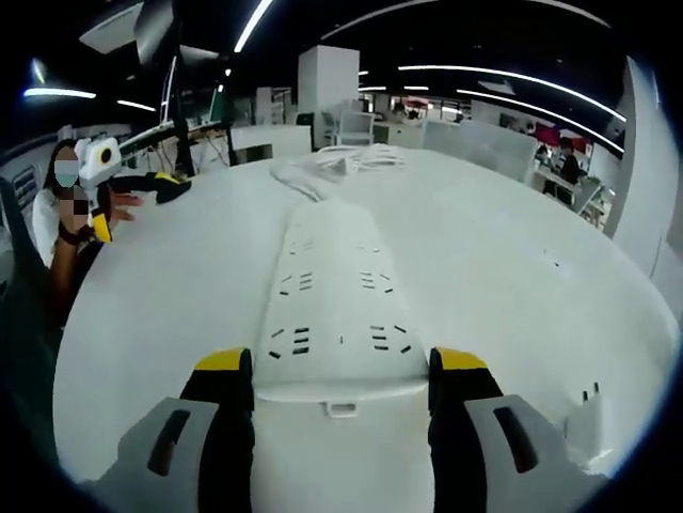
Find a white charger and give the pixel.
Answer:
(586, 419)

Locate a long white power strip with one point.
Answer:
(334, 309)

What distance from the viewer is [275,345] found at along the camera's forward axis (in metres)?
0.106

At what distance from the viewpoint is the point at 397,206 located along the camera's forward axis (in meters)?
0.317

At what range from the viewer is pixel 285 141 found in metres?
1.831

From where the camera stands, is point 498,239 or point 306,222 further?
point 498,239

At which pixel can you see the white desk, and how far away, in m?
[512, 267], 0.202 m

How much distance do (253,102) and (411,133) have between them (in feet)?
14.633

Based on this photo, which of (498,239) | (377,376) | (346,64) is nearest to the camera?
(377,376)

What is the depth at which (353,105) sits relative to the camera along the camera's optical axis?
323.3 centimetres

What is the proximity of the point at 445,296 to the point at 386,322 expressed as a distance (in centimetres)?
8.1

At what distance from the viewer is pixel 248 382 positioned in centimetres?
7.9

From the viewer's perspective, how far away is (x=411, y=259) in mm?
213

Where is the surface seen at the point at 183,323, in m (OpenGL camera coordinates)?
(-0.126, -0.054, -0.141)

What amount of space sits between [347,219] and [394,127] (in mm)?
2953

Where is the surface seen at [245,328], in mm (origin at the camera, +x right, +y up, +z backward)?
(-68, -52, -144)

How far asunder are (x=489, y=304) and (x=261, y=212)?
0.966 ft

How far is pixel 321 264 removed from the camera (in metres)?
0.162

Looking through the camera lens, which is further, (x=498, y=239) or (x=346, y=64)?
(x=346, y=64)

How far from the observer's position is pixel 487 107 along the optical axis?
134.43 inches
